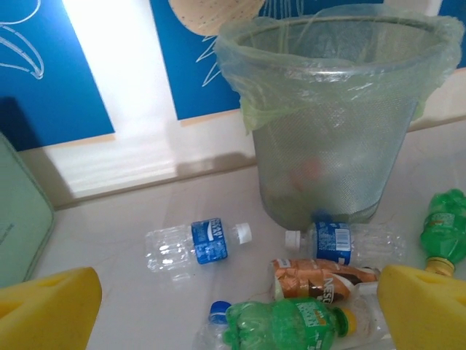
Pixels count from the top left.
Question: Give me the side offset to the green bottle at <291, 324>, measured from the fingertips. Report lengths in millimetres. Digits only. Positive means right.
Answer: +56

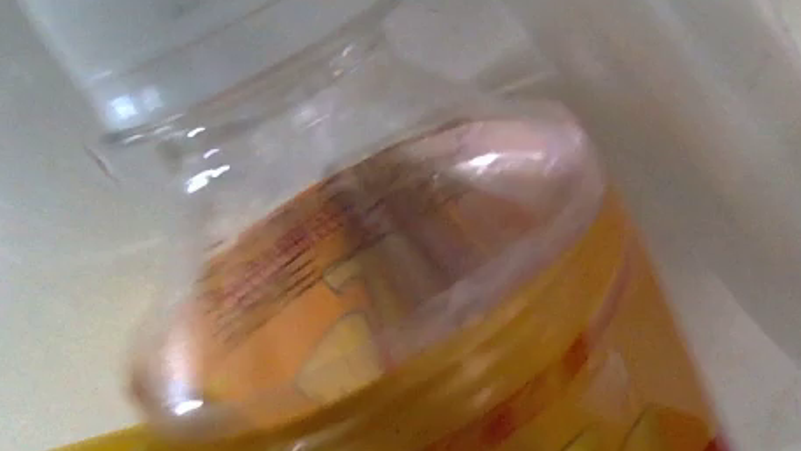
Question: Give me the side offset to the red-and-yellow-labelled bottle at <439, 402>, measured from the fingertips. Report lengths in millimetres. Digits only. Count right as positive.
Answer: -6

